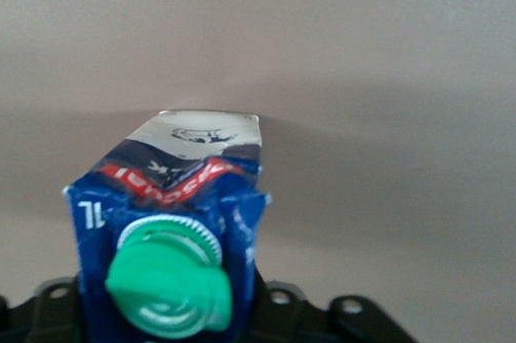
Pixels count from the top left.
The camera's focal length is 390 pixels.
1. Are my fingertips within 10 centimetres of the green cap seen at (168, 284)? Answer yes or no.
yes
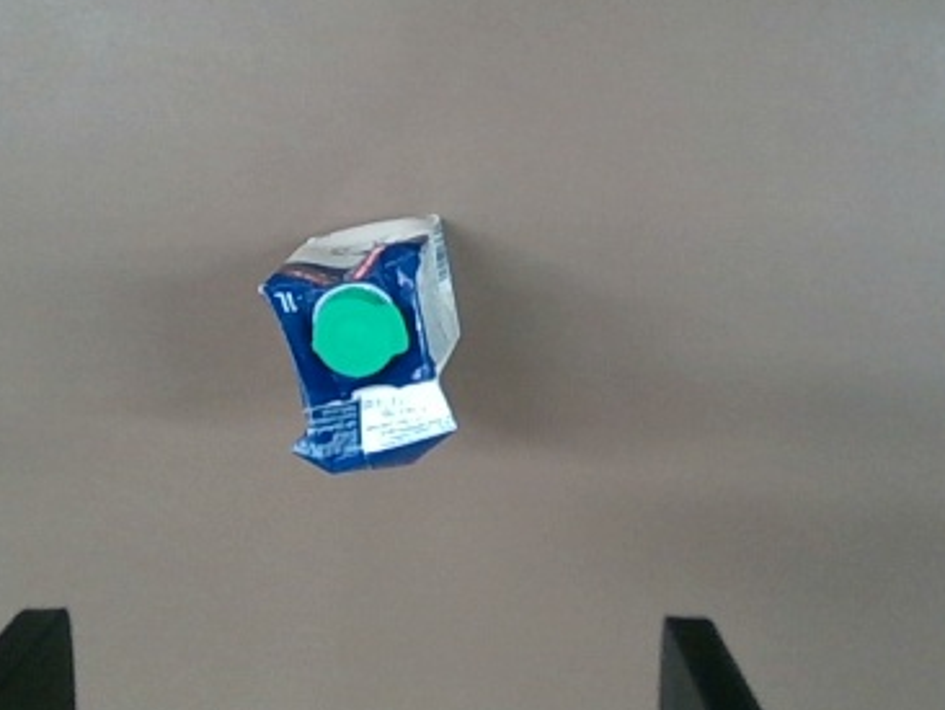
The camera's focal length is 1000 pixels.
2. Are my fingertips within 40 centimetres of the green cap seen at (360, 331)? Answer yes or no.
yes
